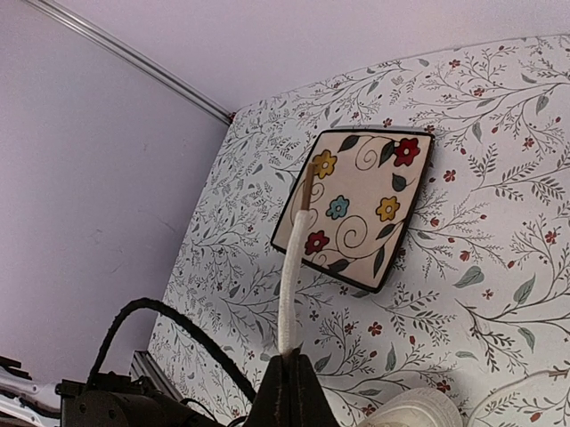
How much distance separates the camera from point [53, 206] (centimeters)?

Around 57.9 cm.

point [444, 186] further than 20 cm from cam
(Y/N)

Y

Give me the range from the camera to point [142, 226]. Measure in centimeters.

I'd say 74.4 cm.

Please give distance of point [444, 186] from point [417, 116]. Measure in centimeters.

Best guess: 12.4 cm.

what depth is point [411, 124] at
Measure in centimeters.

Close to 39.5 cm.

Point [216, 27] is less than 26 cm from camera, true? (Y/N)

N

